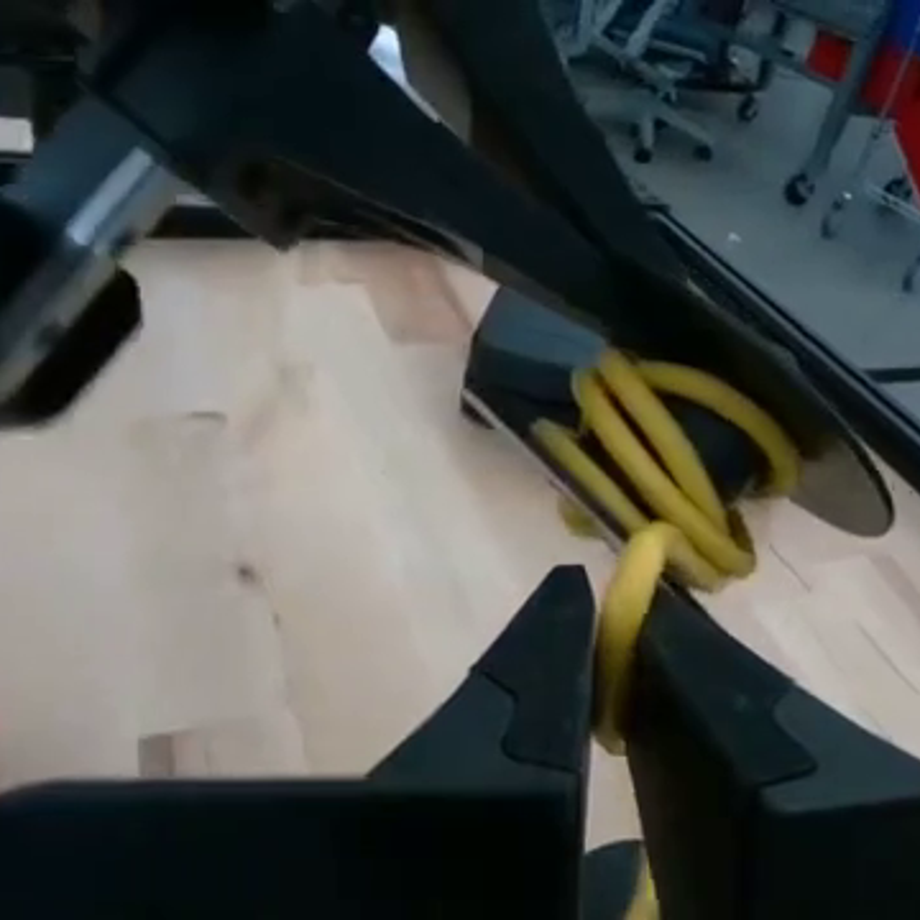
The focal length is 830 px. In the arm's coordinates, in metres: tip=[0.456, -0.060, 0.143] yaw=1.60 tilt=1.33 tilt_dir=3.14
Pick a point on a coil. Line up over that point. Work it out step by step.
Coil: pixel (673, 448)
Where the gripper would land: below the picture
Gap right in the picture ≈ 0.011 m
Gap up in the picture ≈ 0.027 m
Picture right, in the arm's axes = (cos(yaw), sin(yaw)) = (cos(1.60), sin(1.60)) = (-0.029, 1.000)
Picture up, in the arm's axes = (-sin(yaw), cos(yaw)) = (-1.000, -0.029)
Move = gap right · picture right + gap up · picture up = 0.011 · (-0.029, 1.000) + 0.027 · (-1.000, -0.029) = (-0.027, 0.010) m
New position = tip + move = (0.456, -0.060) + (-0.027, 0.010) = (0.429, -0.050) m
Distance to move = √((-0.027)² + 0.010²) = 0.029 m
Lined up already (within 0.02 m)? 0.029 ≥ 0.02, so no
